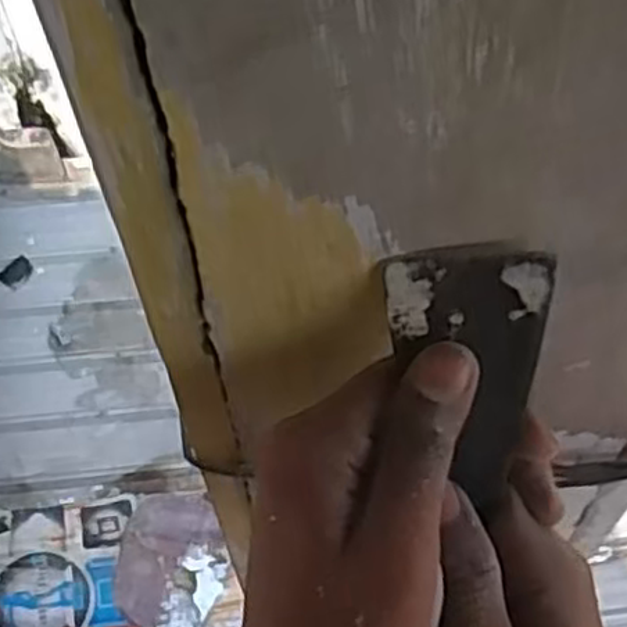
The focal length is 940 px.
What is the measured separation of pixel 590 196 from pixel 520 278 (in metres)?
0.027

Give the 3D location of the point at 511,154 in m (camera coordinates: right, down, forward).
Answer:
(0.046, -0.036, 0.227)

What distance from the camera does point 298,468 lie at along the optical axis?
0.860 ft

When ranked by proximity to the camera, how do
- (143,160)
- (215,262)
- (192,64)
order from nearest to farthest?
(192,64) < (143,160) < (215,262)

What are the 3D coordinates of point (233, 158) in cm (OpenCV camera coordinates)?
(-1.8, -3.4, 21.6)

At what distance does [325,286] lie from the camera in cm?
26.2

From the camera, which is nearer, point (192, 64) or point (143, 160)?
point (192, 64)

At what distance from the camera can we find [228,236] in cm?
23.9

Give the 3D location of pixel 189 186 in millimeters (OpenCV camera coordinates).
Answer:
(-29, -29, 221)

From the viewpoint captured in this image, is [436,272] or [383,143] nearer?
[383,143]

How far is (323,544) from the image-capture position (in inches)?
9.88

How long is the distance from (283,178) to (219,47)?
0.042 metres

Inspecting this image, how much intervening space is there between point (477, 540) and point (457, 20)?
0.142m

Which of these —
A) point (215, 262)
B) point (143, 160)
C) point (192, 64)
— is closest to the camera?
point (192, 64)

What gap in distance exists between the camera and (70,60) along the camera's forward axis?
0.621ft

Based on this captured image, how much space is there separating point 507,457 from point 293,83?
12.9 cm

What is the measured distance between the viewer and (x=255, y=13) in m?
0.185

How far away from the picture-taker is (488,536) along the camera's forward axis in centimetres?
27.2

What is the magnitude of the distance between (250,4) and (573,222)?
0.112 metres

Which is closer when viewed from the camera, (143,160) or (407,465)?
(143,160)

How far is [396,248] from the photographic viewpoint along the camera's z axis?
0.252 metres

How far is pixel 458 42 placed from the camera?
199mm

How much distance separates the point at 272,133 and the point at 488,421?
10.9 centimetres
